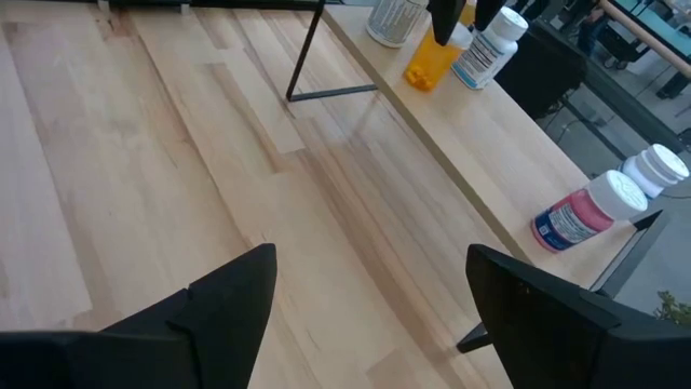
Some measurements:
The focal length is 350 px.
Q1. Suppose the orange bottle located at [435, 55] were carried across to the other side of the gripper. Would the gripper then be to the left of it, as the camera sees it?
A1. no

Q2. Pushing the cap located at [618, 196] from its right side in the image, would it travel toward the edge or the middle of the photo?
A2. the middle

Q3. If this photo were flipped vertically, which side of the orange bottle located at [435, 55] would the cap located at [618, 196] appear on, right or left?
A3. right

